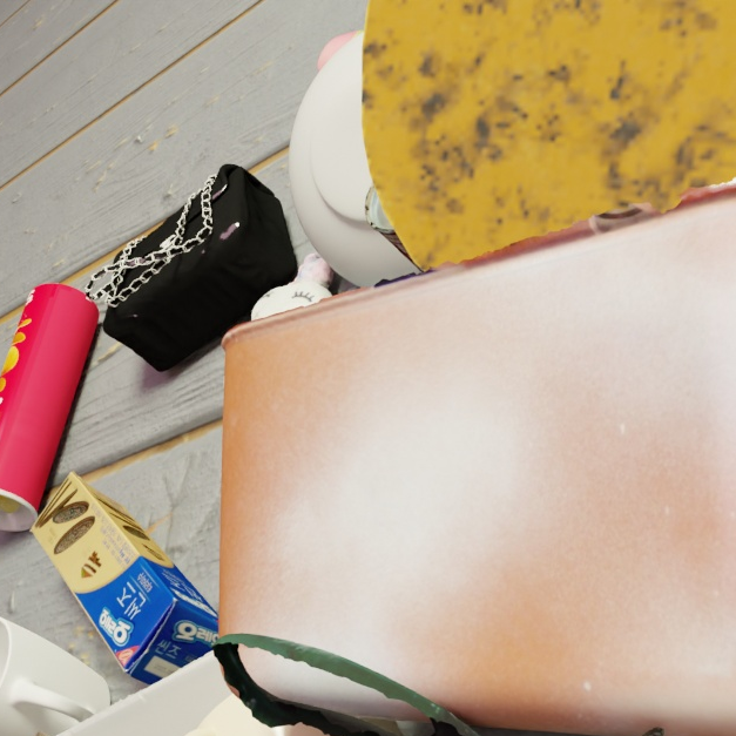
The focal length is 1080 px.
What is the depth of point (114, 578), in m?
0.694
